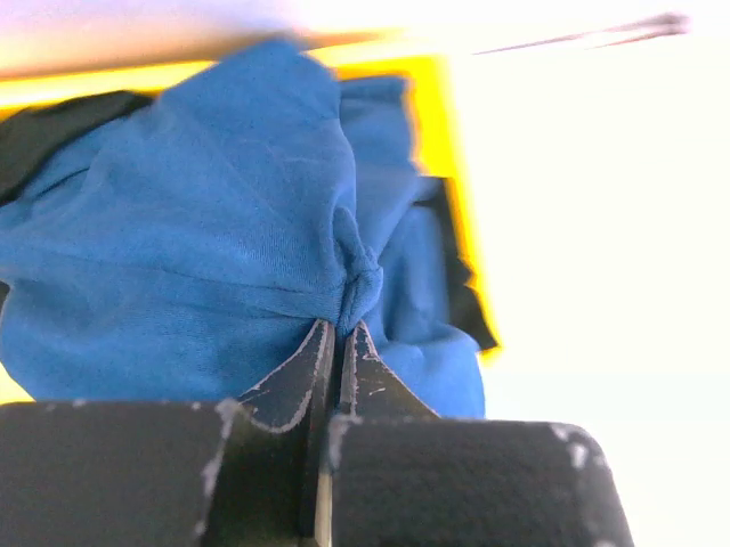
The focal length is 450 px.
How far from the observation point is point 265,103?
194mm

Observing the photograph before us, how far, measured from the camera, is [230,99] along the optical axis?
0.191 m

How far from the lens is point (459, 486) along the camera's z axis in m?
0.030

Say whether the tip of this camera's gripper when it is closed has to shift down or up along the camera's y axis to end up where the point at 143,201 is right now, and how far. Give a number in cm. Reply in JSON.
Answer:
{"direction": "up", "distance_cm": 4.6}

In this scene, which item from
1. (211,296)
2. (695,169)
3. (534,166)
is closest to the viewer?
(211,296)

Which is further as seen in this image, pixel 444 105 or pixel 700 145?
pixel 700 145

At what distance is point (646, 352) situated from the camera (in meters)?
0.474

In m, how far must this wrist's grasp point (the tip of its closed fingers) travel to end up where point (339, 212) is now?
0.040

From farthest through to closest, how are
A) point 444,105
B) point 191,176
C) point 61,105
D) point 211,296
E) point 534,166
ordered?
point 534,166
point 444,105
point 61,105
point 191,176
point 211,296

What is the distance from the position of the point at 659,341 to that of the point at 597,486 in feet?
1.794

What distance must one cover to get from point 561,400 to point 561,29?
13.70 inches

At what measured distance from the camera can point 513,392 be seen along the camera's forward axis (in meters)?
0.421

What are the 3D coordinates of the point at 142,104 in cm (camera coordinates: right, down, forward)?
(-12.1, -9.4, 24.3)

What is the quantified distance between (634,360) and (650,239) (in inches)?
5.07

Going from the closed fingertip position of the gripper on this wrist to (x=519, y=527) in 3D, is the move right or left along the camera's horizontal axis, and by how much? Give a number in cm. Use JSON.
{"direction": "right", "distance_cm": 1.6}

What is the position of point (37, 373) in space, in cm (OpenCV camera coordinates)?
(-11.5, 3.4, 15.6)

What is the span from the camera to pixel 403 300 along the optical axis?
277 mm

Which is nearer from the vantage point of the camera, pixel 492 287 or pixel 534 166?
pixel 492 287

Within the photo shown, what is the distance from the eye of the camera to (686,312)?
48.9 cm

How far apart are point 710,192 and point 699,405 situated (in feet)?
0.798

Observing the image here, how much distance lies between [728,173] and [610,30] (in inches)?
8.16

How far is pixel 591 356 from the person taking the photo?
44.9 cm

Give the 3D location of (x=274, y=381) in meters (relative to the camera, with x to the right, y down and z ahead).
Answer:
(-0.018, 0.022, 0.092)

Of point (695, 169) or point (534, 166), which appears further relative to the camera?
point (695, 169)

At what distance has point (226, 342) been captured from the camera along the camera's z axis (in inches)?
5.70

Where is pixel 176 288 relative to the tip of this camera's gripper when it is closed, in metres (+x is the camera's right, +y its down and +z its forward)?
(-0.057, -0.013, 0.000)

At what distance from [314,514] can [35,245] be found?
0.160m
